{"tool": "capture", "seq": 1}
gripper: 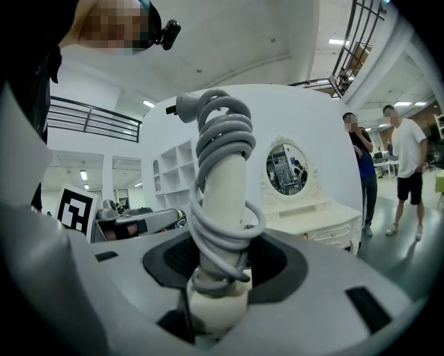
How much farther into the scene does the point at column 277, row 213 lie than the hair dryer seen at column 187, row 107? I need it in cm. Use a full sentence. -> The point at column 277, row 213 is more remote from the camera than the hair dryer seen at column 187, row 107 by 80.0 centimeters.
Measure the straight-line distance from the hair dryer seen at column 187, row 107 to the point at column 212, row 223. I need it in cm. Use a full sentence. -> Going straight from the hair dryer seen at column 187, row 107 to the point at column 212, row 223 covers 10.6 centimeters.
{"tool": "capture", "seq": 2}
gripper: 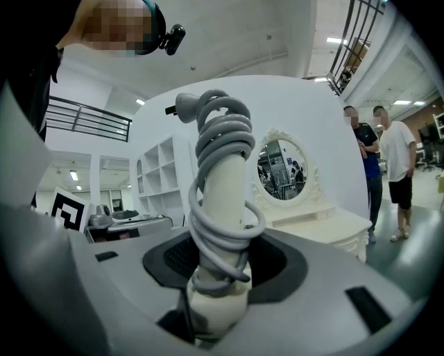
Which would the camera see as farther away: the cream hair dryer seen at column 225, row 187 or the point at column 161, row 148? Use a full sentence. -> When the cream hair dryer seen at column 225, row 187 and the point at column 161, row 148 are compared by camera distance, the farther is the point at column 161, row 148.
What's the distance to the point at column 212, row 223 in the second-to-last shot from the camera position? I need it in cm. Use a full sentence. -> The range from the camera to the point at column 212, row 223 in the second-to-last shot is 6.8 centimeters.
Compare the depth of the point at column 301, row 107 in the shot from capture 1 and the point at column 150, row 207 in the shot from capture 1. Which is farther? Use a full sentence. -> Between the point at column 301, row 107 in the shot from capture 1 and the point at column 150, row 207 in the shot from capture 1, the more distant from the lens is the point at column 150, row 207 in the shot from capture 1.
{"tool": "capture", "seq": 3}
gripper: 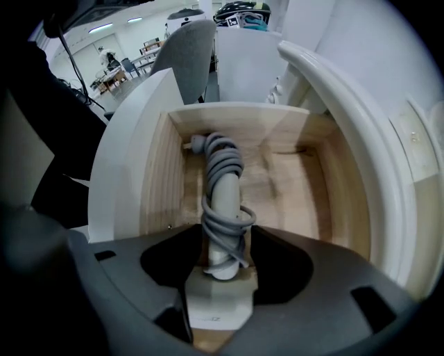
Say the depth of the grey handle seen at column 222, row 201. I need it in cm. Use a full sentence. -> The grey handle seen at column 222, row 201 lies at roughly 9.7 centimeters from the camera.
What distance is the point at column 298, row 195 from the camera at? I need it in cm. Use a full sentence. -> The image puts the point at column 298, row 195 at a depth of 13.3 centimeters.
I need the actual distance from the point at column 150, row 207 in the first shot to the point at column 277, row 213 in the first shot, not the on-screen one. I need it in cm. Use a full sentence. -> The vector from the point at column 150, row 207 in the first shot to the point at column 277, row 213 in the first shot has a length of 242.7 centimeters.
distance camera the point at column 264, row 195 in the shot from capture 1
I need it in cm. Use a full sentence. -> Looking through the camera, the point at column 264, row 195 in the shot from capture 1 is about 105.4 centimeters away.
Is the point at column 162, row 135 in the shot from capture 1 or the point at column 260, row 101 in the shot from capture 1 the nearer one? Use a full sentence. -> In the depth comparison of the point at column 162, row 135 in the shot from capture 1 and the point at column 260, row 101 in the shot from capture 1, the closer one is the point at column 260, row 101 in the shot from capture 1.
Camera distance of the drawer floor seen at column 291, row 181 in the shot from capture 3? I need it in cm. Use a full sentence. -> From where the picture was taken, the drawer floor seen at column 291, row 181 in the shot from capture 3 is about 14.0 centimeters away.
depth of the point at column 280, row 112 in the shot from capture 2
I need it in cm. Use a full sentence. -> The z-distance from the camera to the point at column 280, row 112 in the shot from capture 2 is 87.2 centimeters.
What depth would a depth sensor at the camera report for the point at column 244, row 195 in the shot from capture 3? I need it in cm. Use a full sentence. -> The image puts the point at column 244, row 195 in the shot from capture 3 at a depth of 13.6 centimeters.
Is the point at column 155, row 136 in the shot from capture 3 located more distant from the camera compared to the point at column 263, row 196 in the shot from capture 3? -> no
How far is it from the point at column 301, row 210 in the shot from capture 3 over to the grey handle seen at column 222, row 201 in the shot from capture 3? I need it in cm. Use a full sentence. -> distance from the point at column 301, row 210 in the shot from capture 3 to the grey handle seen at column 222, row 201 in the shot from capture 3 is roughly 11.8 centimeters
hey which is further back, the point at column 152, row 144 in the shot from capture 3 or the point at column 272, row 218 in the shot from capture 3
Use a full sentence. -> Given the point at column 152, row 144 in the shot from capture 3 and the point at column 272, row 218 in the shot from capture 3, the farther one from the lens is the point at column 272, row 218 in the shot from capture 3.
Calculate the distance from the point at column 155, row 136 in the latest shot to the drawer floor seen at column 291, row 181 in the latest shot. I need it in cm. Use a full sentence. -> As the crow flies, the point at column 155, row 136 in the latest shot to the drawer floor seen at column 291, row 181 in the latest shot is 18.1 centimeters.
